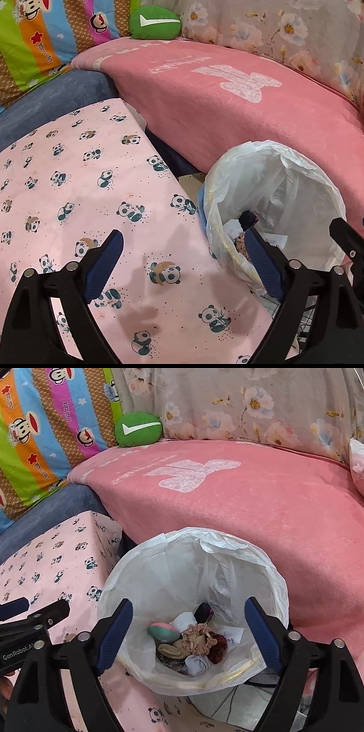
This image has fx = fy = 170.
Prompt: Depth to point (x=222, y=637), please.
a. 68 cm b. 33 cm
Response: b

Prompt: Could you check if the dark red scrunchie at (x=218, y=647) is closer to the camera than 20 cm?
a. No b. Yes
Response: a

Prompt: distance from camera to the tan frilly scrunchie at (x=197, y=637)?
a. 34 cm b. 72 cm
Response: a

